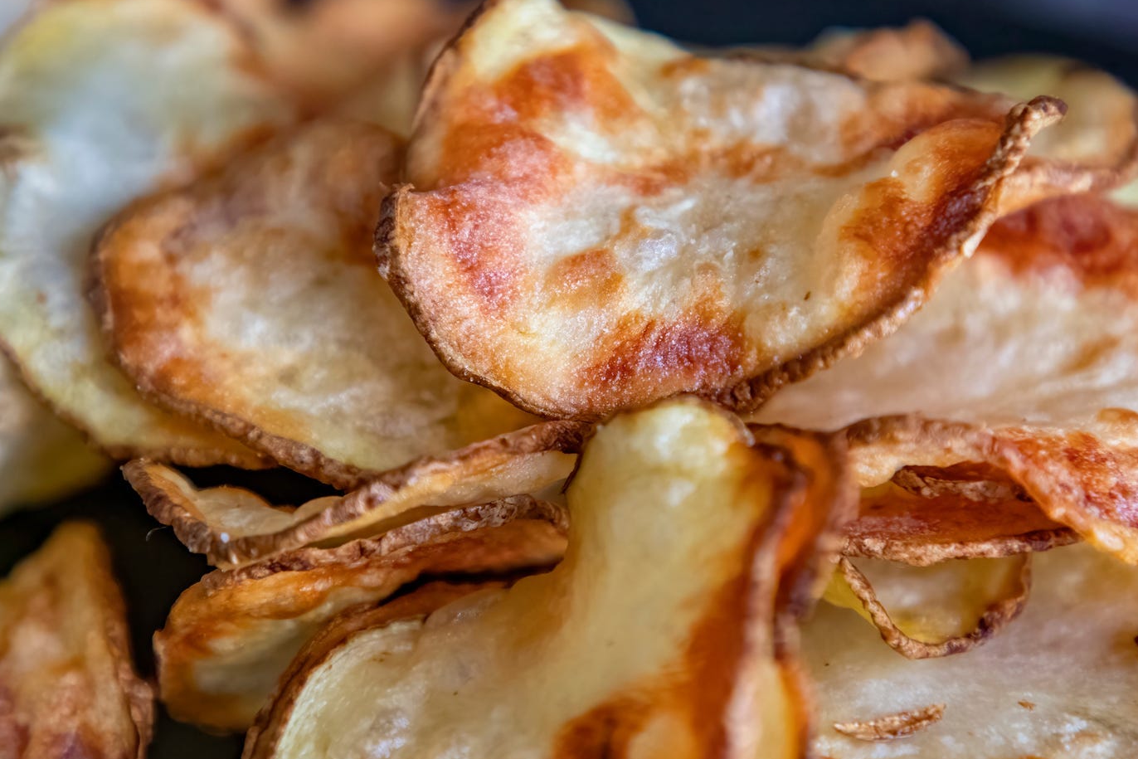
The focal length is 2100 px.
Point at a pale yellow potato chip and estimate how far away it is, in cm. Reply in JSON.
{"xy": [684, 206], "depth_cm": 16.2}
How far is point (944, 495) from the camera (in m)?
0.15
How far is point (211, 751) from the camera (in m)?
0.17
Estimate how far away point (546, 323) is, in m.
0.15
